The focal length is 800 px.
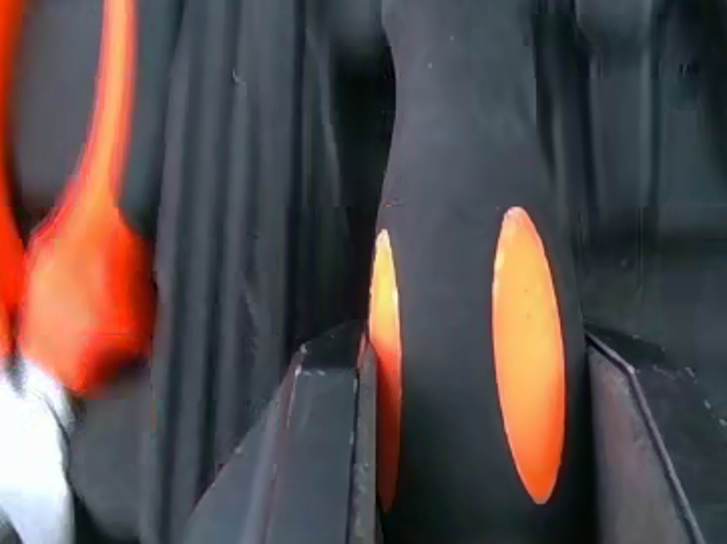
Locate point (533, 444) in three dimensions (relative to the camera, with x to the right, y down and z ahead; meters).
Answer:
(0.016, 0.017, 0.076)

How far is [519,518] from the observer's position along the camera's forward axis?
0.074m

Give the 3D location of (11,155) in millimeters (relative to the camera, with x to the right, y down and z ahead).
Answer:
(-63, -21, 145)

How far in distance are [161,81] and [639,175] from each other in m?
0.077

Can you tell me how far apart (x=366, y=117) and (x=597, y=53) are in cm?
3.7

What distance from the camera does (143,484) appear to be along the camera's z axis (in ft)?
0.370

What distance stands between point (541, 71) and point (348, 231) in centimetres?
4.0

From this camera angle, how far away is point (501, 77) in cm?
9.2

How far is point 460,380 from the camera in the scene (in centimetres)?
7.7

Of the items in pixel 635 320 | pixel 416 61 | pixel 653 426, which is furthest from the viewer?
pixel 635 320

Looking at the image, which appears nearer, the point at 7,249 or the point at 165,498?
the point at 165,498

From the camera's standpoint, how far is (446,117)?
0.090 meters

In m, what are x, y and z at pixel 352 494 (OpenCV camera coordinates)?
(-0.001, 0.017, 0.061)

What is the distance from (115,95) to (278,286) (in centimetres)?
4.6

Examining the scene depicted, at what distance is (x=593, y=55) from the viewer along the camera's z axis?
0.399 ft

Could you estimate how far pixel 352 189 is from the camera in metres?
0.126

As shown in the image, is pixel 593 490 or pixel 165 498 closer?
pixel 593 490

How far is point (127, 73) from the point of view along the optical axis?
0.135 m

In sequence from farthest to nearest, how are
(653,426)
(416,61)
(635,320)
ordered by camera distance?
(635,320), (416,61), (653,426)

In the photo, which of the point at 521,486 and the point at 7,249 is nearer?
the point at 521,486

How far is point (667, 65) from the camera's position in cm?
11.9

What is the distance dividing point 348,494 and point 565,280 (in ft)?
0.114

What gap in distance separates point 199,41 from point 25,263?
46mm
